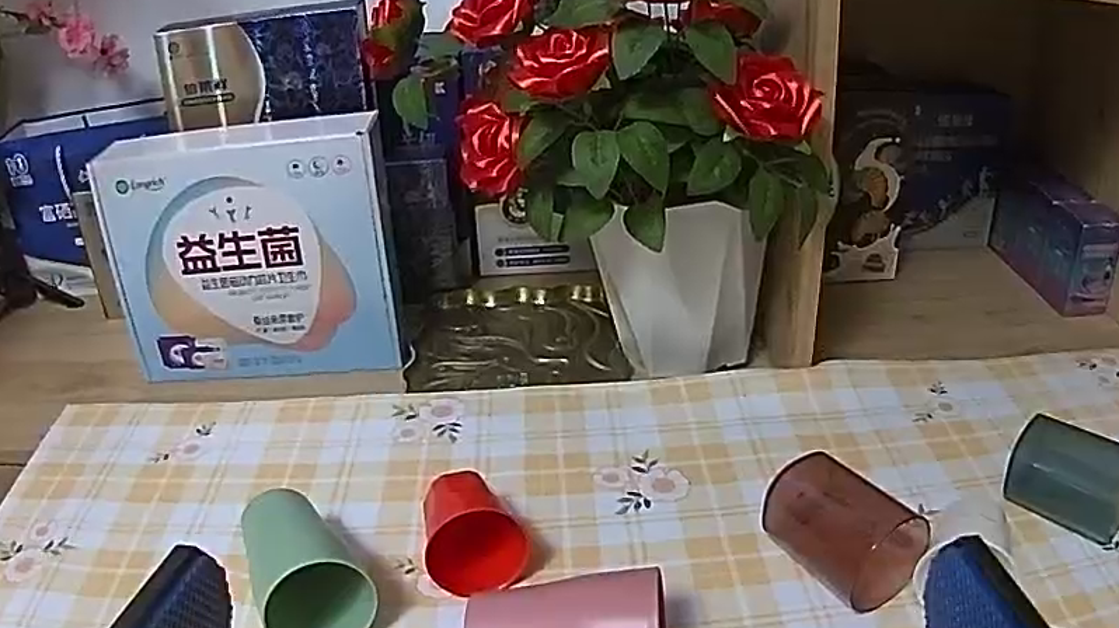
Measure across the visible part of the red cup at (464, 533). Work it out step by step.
Real size ~ 6.1 cm
Edges: (425, 543), (517, 520)
Size in pixels = sqrt((517 - 425)**2 + (543 - 520)**2) = 95 px
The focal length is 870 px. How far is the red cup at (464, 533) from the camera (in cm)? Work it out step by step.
Depth = focal length * real size / size in pixels = 870 * 6.1 / 95 = 55.9 cm
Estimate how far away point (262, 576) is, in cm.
45.1
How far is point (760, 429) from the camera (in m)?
0.66
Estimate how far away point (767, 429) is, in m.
0.66
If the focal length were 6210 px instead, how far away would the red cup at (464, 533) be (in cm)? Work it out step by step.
Depth = focal length * real size / size in pixels = 6210 * 6.1 / 95 = 398.7 cm
